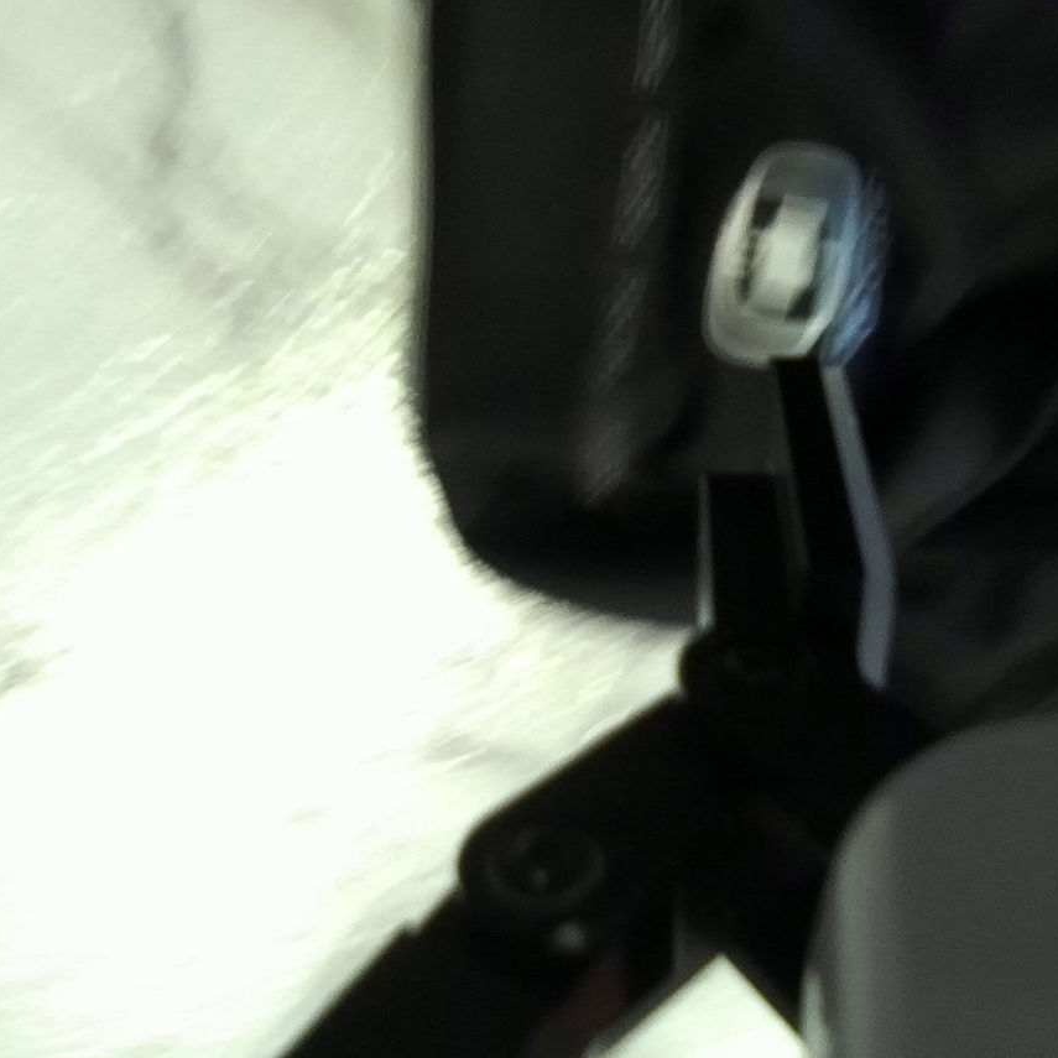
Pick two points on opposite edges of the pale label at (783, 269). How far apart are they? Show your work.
Physical size ≈ 2.5 cm
Opposite edges: (774, 318), (798, 196)
Size in pixels = √((798 - 774)² + (318 - 196)²) = 124 px
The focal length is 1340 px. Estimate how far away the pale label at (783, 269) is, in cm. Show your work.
Distance = focal length · physical size / size in pixels = 1340 · 2.5 / 124 = 27.0 cm
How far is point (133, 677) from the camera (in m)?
0.31
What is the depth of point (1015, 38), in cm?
31.8
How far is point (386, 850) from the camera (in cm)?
36.1
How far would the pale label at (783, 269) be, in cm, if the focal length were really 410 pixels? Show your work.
Distance = focal length · physical size / size in pixels = 410 · 2.5 / 124 = 8.3 cm
